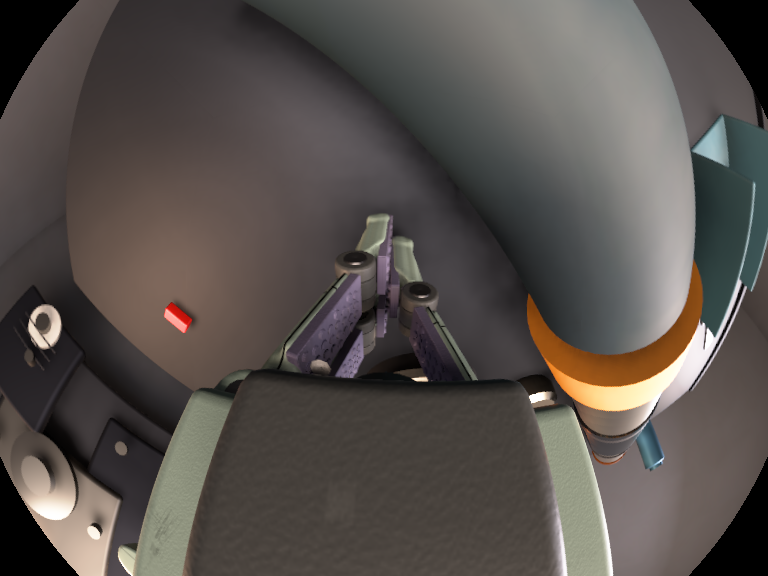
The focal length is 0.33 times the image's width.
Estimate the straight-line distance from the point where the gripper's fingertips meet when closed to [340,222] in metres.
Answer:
0.04

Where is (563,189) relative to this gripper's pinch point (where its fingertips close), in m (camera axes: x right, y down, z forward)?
(0.035, -0.008, -0.092)

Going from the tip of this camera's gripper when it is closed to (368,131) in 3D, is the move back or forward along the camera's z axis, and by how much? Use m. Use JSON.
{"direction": "back", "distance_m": 0.020}

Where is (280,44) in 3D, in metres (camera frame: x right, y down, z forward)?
(-0.054, -0.127, 0.080)

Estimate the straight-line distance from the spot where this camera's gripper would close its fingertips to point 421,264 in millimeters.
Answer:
33

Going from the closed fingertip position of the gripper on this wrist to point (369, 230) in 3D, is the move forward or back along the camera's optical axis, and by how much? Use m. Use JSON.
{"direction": "back", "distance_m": 0.019}

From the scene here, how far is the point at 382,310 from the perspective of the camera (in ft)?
0.36

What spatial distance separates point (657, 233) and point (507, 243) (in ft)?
0.16

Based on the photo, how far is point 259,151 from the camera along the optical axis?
11.7 centimetres

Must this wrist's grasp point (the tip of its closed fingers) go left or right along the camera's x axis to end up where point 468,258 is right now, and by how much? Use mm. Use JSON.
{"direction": "right", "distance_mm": 51}

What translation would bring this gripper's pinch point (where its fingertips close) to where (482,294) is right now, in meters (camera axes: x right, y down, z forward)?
(0.067, 0.017, 0.037)

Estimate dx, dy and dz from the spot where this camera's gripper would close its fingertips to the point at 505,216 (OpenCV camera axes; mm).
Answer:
(30, -7, -72)

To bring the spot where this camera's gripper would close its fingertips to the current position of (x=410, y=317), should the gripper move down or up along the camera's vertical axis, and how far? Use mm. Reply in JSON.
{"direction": "down", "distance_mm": 24}

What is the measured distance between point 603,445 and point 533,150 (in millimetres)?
345

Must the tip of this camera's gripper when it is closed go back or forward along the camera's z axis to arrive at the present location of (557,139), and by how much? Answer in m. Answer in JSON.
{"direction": "back", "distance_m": 0.099}

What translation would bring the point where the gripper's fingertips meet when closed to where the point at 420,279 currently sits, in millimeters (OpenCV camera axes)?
(13, 9, -21)

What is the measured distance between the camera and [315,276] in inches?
6.55

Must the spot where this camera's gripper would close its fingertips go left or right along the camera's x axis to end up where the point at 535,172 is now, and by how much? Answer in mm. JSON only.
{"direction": "right", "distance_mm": 28}

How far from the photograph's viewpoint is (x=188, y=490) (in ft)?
0.08

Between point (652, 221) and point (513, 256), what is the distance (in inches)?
1.90
